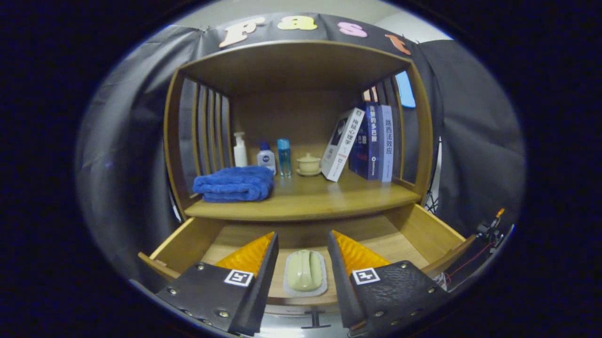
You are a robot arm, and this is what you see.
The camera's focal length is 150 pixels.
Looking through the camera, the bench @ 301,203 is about 0.299 m away.
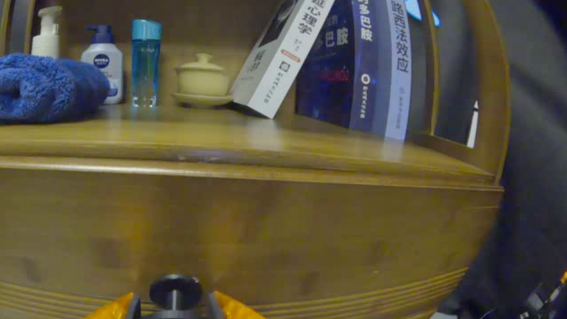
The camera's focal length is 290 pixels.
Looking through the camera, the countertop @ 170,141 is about 0.125 m away.
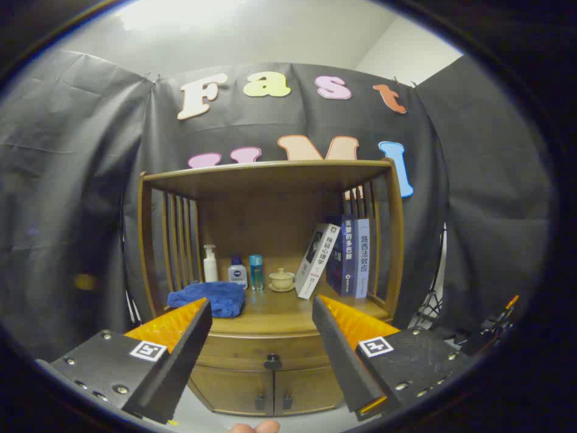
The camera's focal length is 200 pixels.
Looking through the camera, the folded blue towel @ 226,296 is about 0.423 m away.
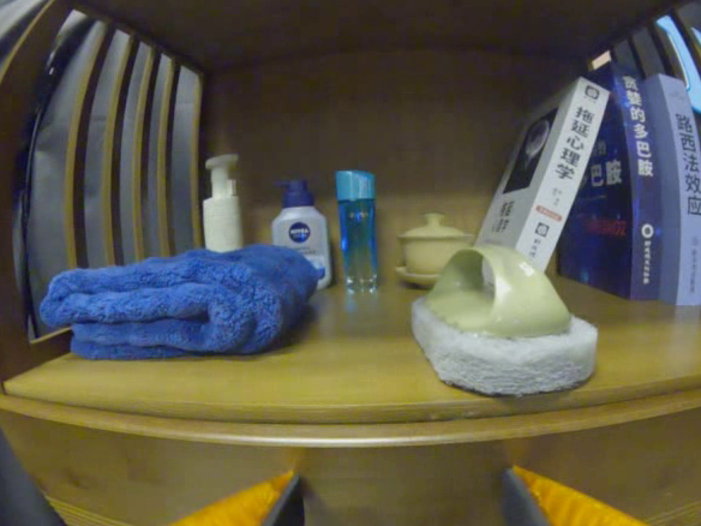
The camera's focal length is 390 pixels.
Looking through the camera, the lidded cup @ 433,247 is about 0.371 m away.
